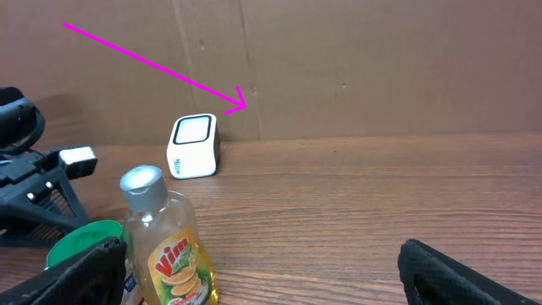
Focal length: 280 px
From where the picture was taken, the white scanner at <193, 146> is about 20.2 inches away.
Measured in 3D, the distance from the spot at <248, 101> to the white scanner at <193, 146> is 7.0 inches.
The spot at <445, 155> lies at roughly 19.4 inches from the camera.
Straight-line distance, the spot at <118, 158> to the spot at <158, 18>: 13.3 inches.
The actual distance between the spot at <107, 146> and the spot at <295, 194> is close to 22.6 inches.
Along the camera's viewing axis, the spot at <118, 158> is 26.2 inches out.
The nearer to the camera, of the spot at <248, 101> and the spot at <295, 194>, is the spot at <295, 194>.
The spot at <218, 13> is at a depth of 21.6 inches.
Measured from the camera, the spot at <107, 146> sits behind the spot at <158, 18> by 6.6 inches.
